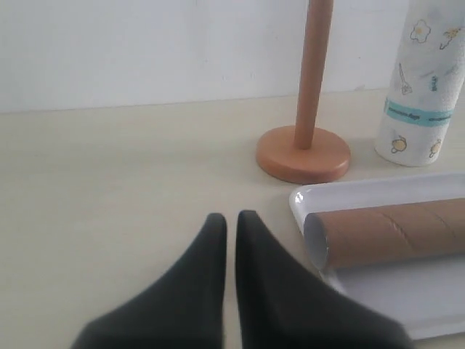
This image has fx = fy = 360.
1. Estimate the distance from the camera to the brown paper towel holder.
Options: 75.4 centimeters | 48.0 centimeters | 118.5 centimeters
48.0 centimeters
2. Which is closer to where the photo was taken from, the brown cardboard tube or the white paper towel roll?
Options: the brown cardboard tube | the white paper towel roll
the brown cardboard tube
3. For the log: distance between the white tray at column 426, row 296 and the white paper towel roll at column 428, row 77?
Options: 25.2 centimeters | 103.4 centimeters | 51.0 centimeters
25.2 centimeters
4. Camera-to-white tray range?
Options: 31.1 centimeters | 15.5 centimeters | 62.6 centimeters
31.1 centimeters
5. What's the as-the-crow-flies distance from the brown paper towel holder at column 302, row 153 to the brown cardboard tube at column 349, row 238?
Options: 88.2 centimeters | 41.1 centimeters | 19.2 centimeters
19.2 centimeters
